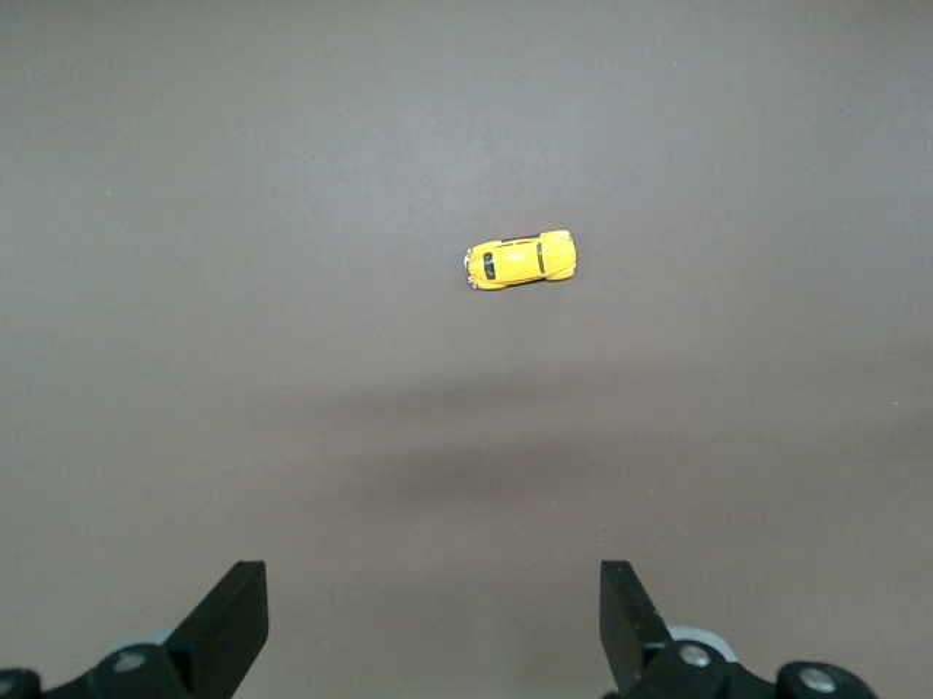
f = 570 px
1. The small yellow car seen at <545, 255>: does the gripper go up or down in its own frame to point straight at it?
up
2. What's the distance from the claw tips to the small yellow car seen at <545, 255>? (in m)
0.425
